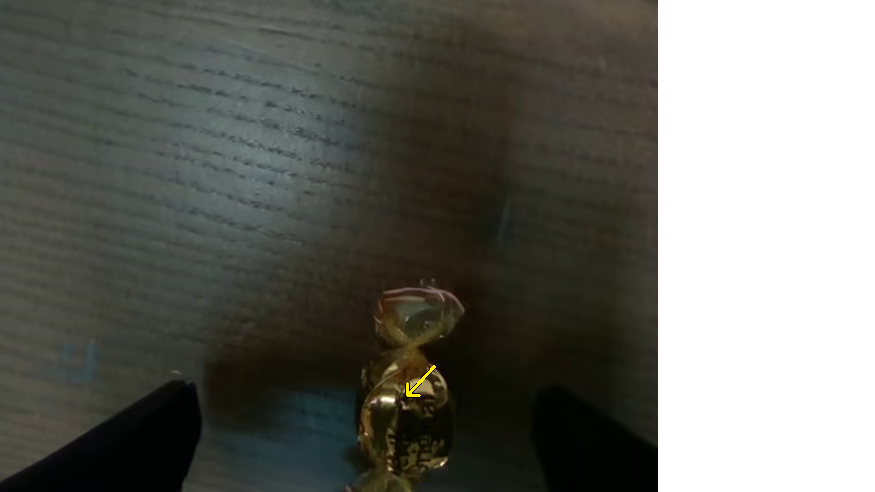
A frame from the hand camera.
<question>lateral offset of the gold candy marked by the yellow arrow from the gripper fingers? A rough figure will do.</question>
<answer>6 mm right, roughly.</answer>
